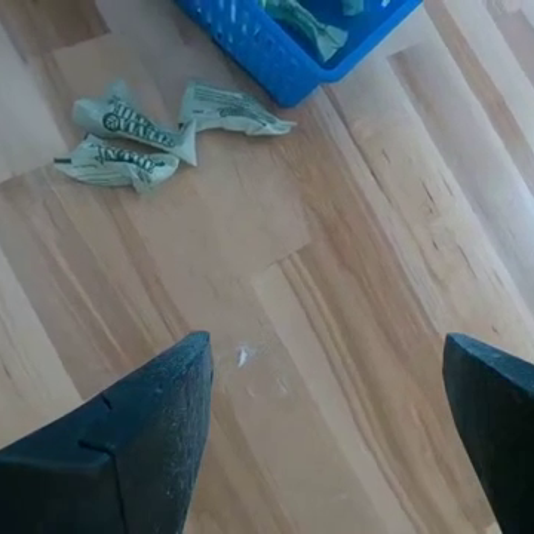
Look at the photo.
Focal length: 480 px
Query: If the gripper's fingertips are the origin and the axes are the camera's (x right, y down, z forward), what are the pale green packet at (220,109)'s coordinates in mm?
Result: (-45, -96, 125)
